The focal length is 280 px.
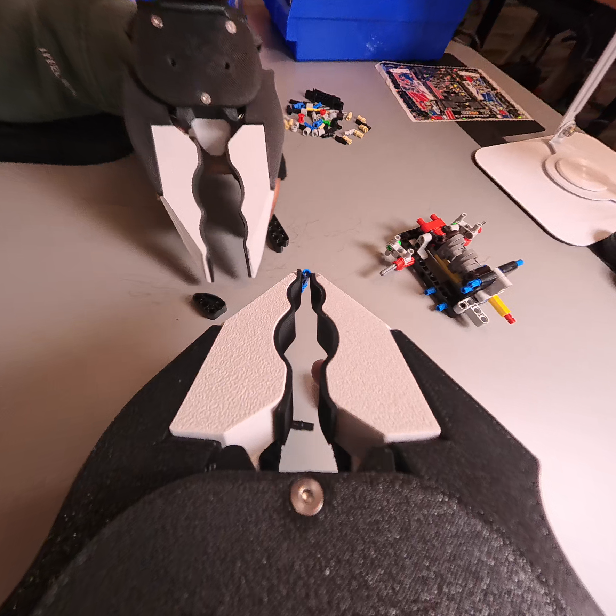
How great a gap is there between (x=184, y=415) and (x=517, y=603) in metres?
0.07

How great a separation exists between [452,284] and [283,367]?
210 millimetres

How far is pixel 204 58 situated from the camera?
0.531ft

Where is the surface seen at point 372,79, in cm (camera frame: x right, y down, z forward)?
(10.1, -35.6, 42.3)

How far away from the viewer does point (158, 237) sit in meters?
0.24

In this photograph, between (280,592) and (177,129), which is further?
(177,129)

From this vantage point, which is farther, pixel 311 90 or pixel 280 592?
pixel 311 90

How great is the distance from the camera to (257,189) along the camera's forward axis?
0.19 metres

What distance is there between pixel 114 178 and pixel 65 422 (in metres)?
0.22

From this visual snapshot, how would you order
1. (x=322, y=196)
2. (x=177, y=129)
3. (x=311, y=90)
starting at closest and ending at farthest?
(x=177, y=129), (x=322, y=196), (x=311, y=90)

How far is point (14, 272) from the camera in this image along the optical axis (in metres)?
0.21

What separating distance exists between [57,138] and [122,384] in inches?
9.95

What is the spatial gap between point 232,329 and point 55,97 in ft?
1.00

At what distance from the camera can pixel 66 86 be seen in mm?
228

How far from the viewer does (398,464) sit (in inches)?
2.37

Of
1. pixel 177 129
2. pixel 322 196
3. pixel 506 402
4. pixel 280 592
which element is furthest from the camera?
pixel 322 196

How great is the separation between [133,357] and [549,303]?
34.0 centimetres

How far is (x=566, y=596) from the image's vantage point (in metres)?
0.04

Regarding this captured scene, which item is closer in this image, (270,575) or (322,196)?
(270,575)

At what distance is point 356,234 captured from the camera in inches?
10.45

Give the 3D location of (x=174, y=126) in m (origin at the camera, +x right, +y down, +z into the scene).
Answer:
(-0.083, -0.113, 0.171)

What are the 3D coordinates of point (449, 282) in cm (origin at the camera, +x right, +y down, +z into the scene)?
(12.2, -2.3, 24.0)

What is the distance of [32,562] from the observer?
0.14 metres
